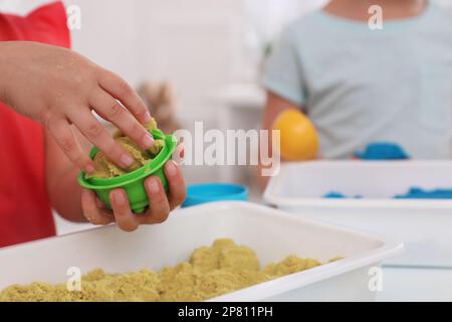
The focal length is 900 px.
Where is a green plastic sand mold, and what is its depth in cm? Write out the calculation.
Pixel: (134, 176)
Edges: (98, 196), (177, 144)
Span in the image = √((177 − 98)² + (196 − 144)²) = 95 px
Physical span ≈ 8.4 cm
Depth = focal length × physical span ÷ span in the image = 900 × 8.4 ÷ 95 = 79.6 cm
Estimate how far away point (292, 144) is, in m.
1.12
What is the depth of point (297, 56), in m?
1.41
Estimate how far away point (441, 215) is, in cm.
91.4
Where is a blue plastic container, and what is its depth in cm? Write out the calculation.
Pixel: (214, 193)
Edges: (187, 195), (247, 190)
Span in the image = √((247 − 187)² + (195 − 190)²) = 60 px
Physical span ≈ 6.9 cm
Depth = focal length × physical span ÷ span in the image = 900 × 6.9 ÷ 60 = 103.5 cm
